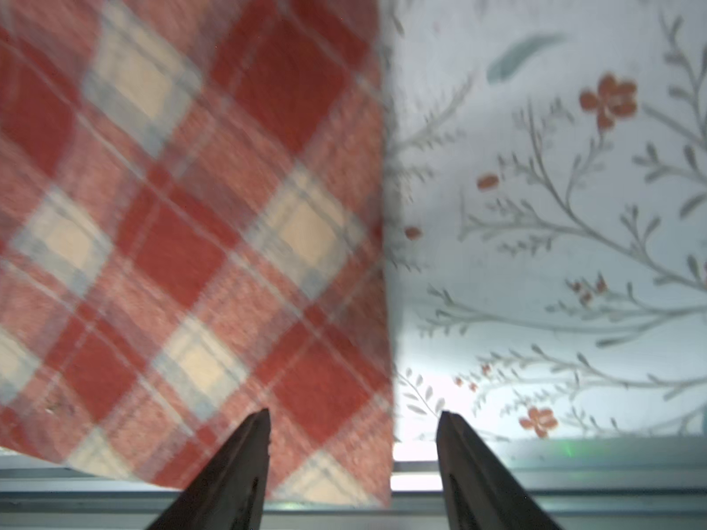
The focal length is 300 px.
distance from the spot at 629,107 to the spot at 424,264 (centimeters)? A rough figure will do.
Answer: 10 centimeters
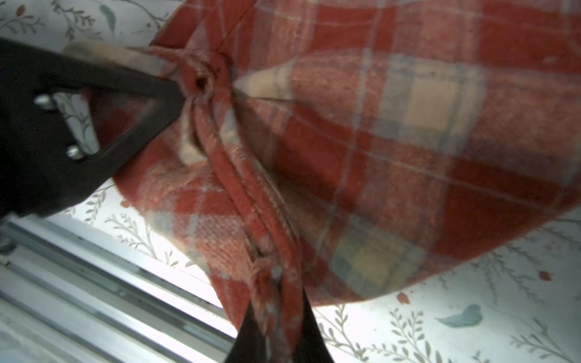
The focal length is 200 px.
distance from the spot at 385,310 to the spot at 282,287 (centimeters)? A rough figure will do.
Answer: 11 centimeters
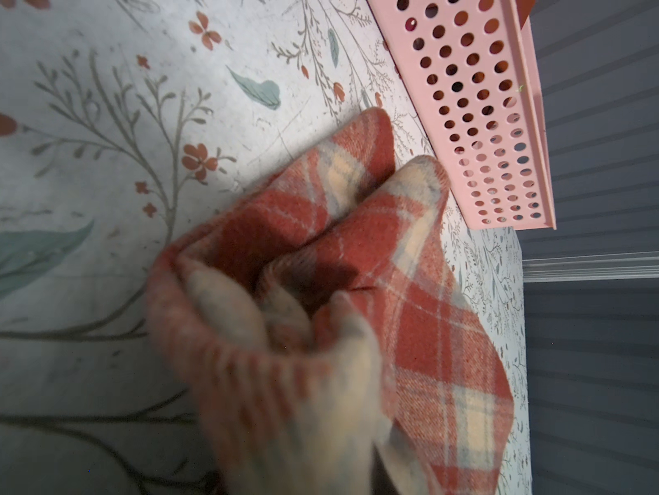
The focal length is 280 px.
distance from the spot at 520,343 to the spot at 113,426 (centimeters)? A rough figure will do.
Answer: 66 centimeters
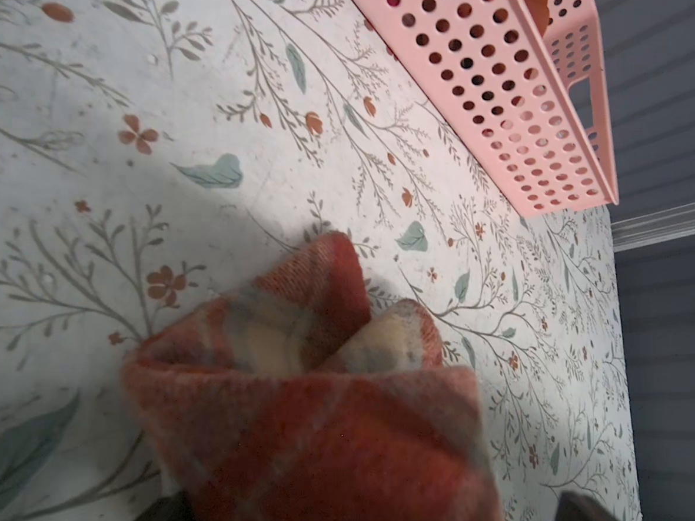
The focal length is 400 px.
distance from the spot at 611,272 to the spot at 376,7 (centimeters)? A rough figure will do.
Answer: 60 centimeters
